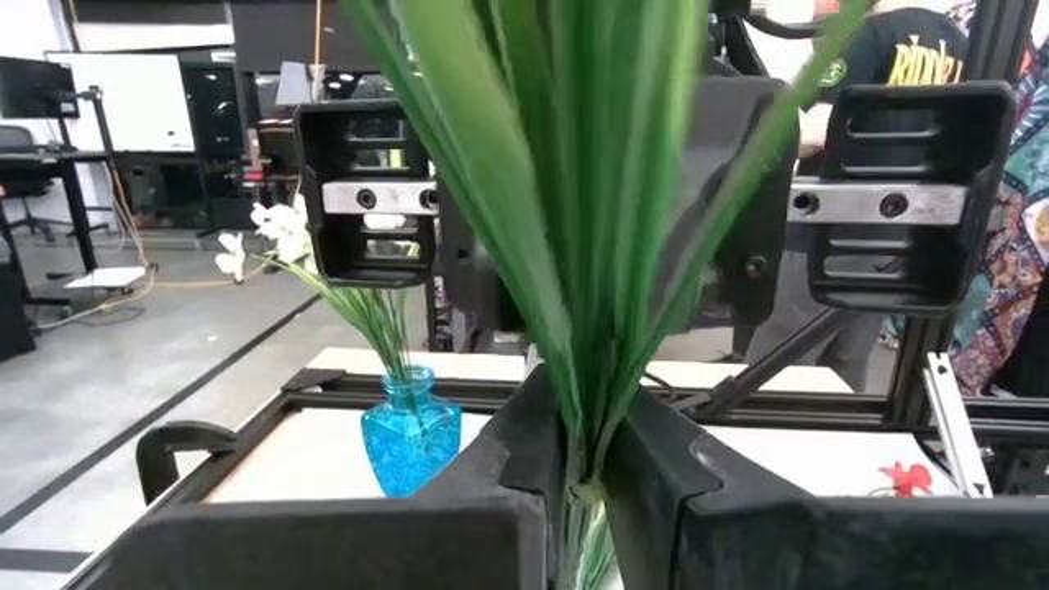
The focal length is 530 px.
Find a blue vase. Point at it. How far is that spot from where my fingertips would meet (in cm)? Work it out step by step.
Where the fingertips would meet: at (579, 393), depth ≈ 11.0 cm
Blue vase: at (413, 425), depth ≈ 45.7 cm
Forward = object depth - fingertip depth = 45.7 - 11.0 = 34.7 cm
Right of the fingertips ≈ -11.0 cm
Down from the fingertips ≈ 8.9 cm
Distance = √(forward² + right² + down²) = √(34.7² + (-11.0)² + 8.9²) = 37.5 cm
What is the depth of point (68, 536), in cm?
159.0
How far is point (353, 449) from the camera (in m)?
0.569
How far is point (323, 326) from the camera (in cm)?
315.6
